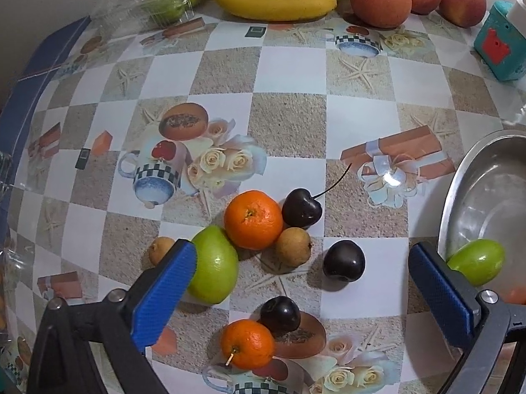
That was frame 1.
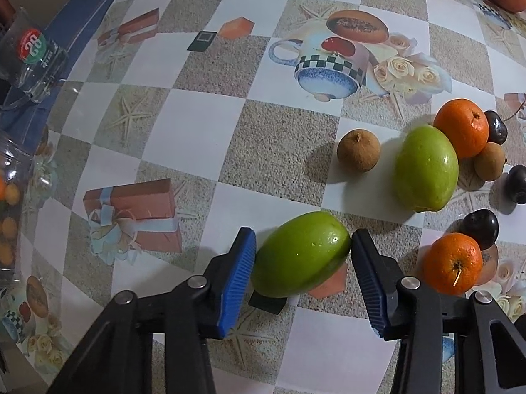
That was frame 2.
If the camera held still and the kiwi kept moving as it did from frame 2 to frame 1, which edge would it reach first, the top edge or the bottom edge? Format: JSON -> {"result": "the bottom edge"}
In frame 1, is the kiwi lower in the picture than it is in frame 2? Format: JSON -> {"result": "yes"}
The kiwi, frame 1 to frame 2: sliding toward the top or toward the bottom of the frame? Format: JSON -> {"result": "toward the top"}
